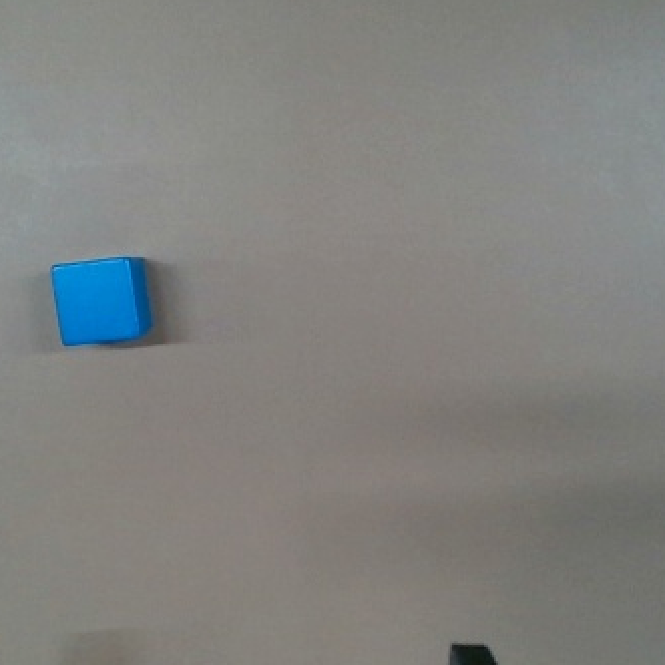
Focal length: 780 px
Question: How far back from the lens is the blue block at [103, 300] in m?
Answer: Looking through the camera, the blue block at [103, 300] is about 0.476 meters away.

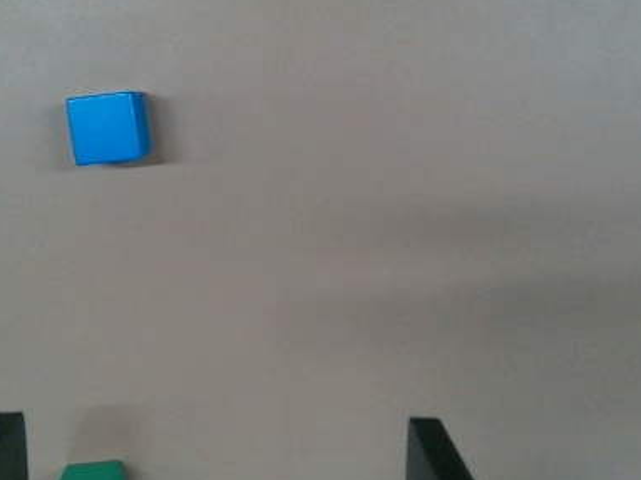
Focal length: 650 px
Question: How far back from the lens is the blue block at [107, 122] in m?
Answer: Looking through the camera, the blue block at [107, 122] is about 0.470 meters away.

